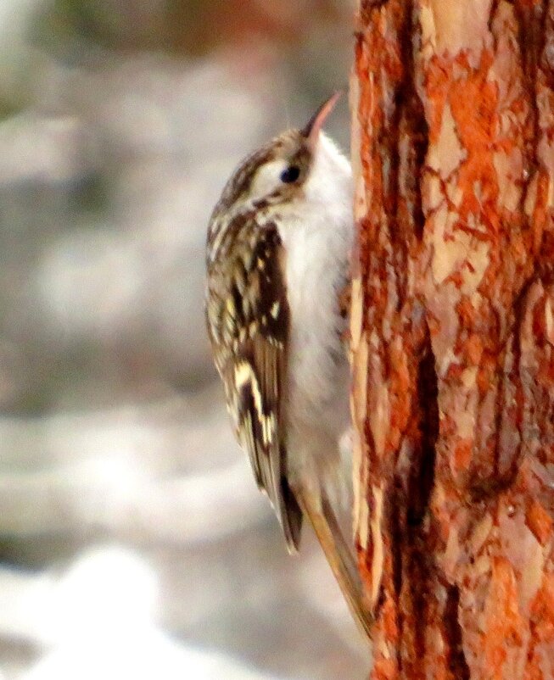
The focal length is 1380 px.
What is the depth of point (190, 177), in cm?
36.6
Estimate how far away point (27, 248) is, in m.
0.365
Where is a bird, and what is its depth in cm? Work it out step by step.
Position in the image: (290, 334)
Endpoints: (273, 139), (362, 631)
Span in pixels = √((362 − 273)² + (631 − 139)²) = 500 px
Actual span ≈ 11.2 cm
Distance from the camera = focal length × actual span ÷ span in pixels = 1380 × 11.2 ÷ 500 = 30.9 cm
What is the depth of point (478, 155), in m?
0.220
